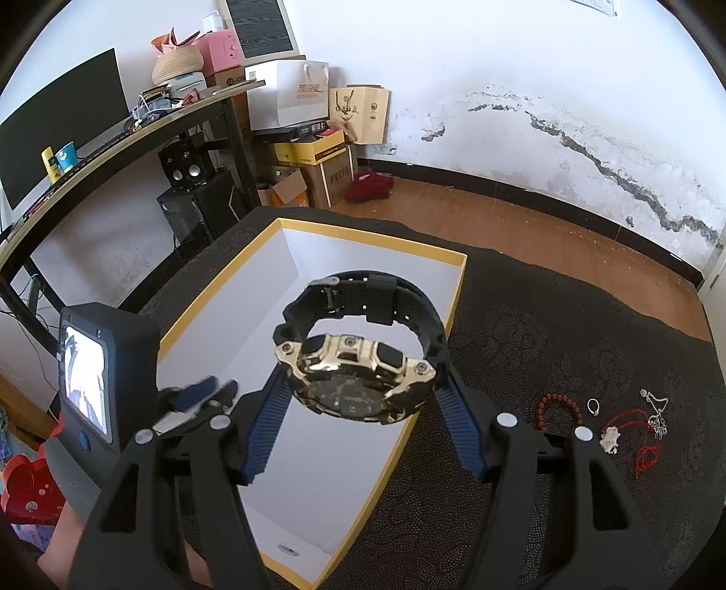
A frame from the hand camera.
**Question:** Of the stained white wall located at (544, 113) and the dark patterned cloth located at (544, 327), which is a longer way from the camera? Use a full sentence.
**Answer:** Of the stained white wall located at (544, 113) and the dark patterned cloth located at (544, 327), the one farther from the camera is the stained white wall.

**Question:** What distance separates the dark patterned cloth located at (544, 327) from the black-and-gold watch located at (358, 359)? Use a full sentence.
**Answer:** The Euclidean distance from the dark patterned cloth located at (544, 327) to the black-and-gold watch located at (358, 359) measures 0.336 m.

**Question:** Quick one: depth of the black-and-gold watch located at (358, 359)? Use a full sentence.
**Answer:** The black-and-gold watch located at (358, 359) has a depth from the camera of 0.085 m.

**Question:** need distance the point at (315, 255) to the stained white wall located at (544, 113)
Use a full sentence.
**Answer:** The direct distance between the point at (315, 255) and the stained white wall located at (544, 113) works out to 1.357 m.

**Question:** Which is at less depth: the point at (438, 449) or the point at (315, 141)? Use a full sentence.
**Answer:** Of the point at (315, 141) and the point at (438, 449), the one nearer the lens is the point at (438, 449).

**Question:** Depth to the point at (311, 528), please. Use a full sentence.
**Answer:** The point at (311, 528) appears at a camera distance of 0.190 m.

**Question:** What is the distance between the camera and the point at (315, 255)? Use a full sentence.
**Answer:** Along the camera's viewing axis, the point at (315, 255) is 0.361 m out.

